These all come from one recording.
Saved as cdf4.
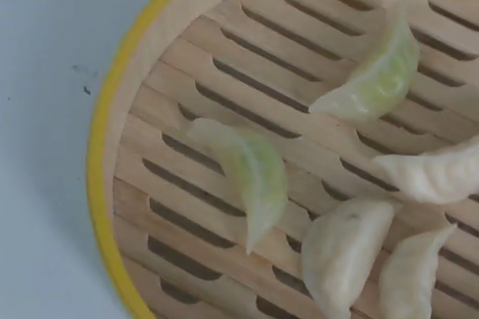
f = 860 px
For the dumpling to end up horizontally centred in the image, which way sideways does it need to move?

left

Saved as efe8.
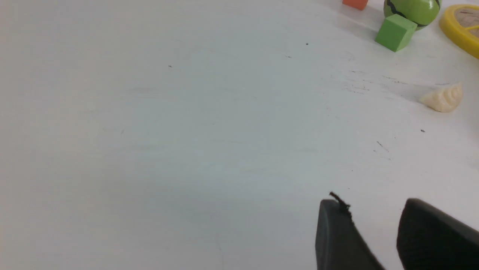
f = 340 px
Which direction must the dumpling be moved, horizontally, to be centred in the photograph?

left

